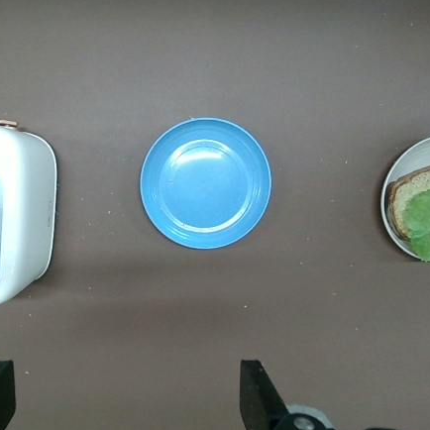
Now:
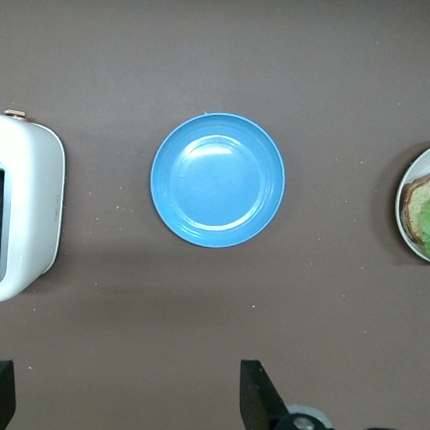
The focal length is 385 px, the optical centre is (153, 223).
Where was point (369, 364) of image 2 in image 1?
[361, 360]
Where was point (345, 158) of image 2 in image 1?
[330, 158]
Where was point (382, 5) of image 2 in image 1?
[360, 10]
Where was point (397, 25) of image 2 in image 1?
[376, 29]
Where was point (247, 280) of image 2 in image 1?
[238, 281]
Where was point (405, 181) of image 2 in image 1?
[390, 180]
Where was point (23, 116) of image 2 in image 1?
[15, 125]
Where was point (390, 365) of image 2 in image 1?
[382, 361]
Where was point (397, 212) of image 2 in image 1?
[383, 210]
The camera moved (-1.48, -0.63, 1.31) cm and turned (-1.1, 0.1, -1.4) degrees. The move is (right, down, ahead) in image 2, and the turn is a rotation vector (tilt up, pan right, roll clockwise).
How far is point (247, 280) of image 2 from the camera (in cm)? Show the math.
Same point in image 1: (238, 281)
Lens distortion: small
With the camera's turn undone = (238, 281) rotated by (1.1, -0.1, 1.4) degrees = (236, 275)
Disparity in x = 236 - 247 = -11 px
Pixels from centre = 236 - 153 = 83 px
Depth = (focal length × move right - pixels from centre × move ahead) / disparity = (385 × (-1.48) - 83 × 1.31) / (-11) = (-569.8 - 108.73) / (-11) = -678.53 / (-11) = 61.7 cm
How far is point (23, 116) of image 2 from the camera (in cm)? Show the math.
Same point in image 1: (15, 125)
Lens distortion: small
With the camera's turn undone = (15, 125) rotated by (1.1, -0.1, 1.4) degrees = (16, 114)
Disparity in x = 16 - 23 = -7 px, too small to triangulate
Estimated depth ≈ 54.0 cm
